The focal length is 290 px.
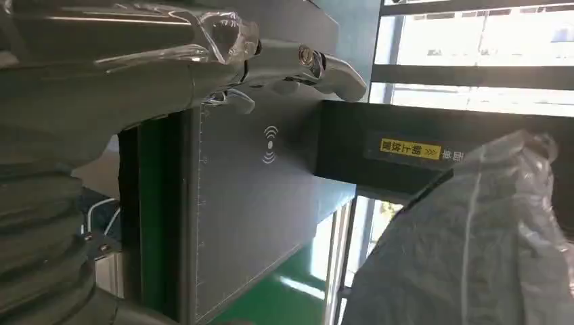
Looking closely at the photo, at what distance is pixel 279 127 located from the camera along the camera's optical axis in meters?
0.438

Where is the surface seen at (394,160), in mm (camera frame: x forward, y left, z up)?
(475, -169, 7)

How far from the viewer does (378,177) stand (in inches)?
19.28

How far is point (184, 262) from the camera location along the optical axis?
312mm

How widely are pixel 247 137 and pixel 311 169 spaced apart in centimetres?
22.3

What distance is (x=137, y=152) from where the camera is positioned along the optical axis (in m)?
0.282

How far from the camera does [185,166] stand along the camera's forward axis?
0.294 meters

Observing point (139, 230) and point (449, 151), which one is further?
point (449, 151)

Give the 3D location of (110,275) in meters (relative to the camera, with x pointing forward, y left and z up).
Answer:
(0.341, 0.216, -0.133)

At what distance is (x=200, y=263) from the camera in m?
0.329

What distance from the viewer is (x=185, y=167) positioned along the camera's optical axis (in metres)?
0.295

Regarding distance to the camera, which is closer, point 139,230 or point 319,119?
point 139,230

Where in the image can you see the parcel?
(467, 251)

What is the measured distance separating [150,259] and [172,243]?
0.101 ft

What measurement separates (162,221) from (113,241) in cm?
10.4

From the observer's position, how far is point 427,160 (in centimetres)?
45.3

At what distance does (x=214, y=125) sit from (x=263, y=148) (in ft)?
0.348
